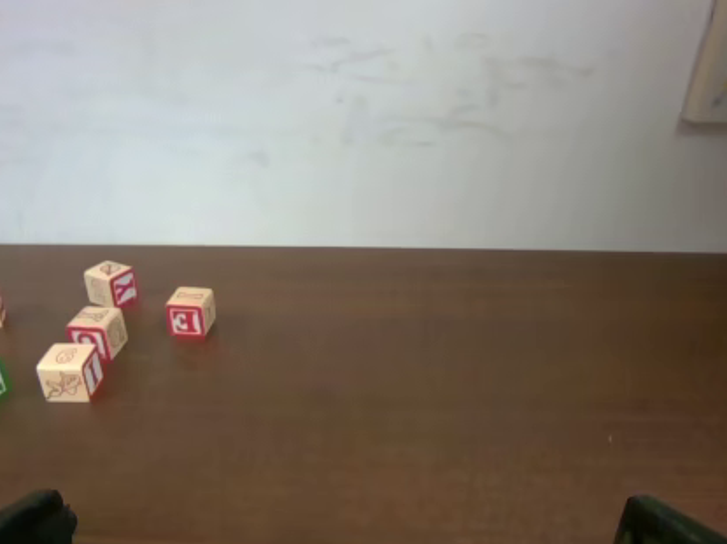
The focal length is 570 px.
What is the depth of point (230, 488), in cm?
32.4
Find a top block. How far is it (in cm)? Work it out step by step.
Position in the image: (109, 278)
Edge pixels: (86, 284), (135, 284)
Apparent size = 135 - 86 = 49 px
Actual size: about 4.1 cm
Distance = focal length * actual size / apparent size = 570 * 4.1 / 49 = 47.7 cm
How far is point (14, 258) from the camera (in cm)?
60.1
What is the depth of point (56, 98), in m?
0.556
